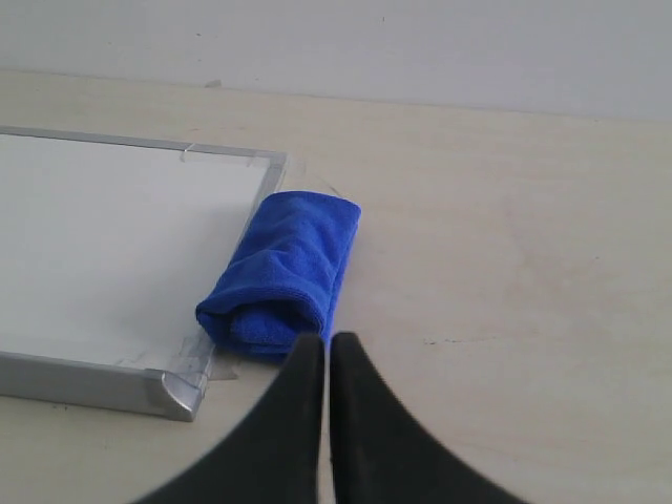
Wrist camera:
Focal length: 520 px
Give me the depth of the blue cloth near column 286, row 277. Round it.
Looks like 13 inches.
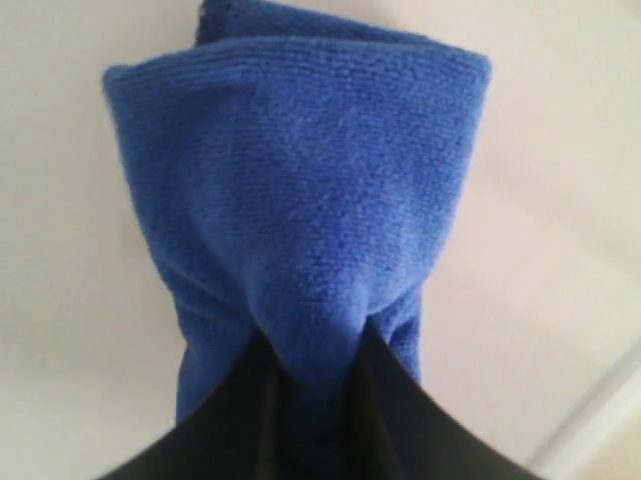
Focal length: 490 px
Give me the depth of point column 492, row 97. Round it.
Looks like 5 inches.
